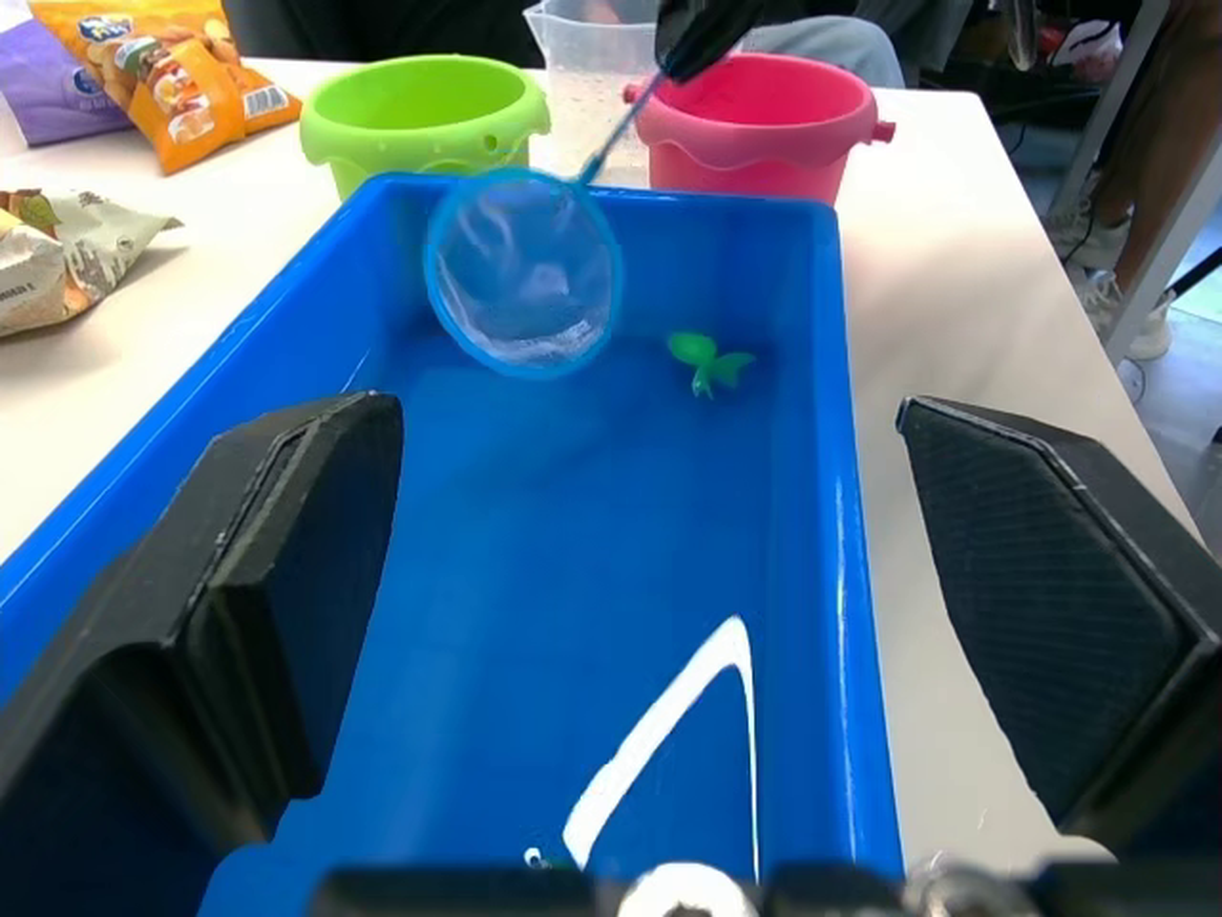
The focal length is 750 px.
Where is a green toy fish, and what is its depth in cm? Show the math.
Location: (694, 348)
Edge pixels: (673, 354), (738, 381)
Apparent size = √((738 − 673)² + (381 − 354)²) = 70 px
Physical size ≈ 3.0 cm
Distance = focal length × physical size / apparent size = 750 × 3.0 / 70 = 32.1 cm
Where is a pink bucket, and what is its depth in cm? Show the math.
Location: (736, 148)
Edge pixels: (639, 115), (890, 137)
Apparent size = √((890 − 639)² + (137 − 115)²) = 252 px
Physical size ≈ 11.5 cm
Distance = focal length × physical size / apparent size = 750 × 11.5 / 252 = 34.2 cm
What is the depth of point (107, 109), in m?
0.537
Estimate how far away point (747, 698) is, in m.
0.200
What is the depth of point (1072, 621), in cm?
6.6
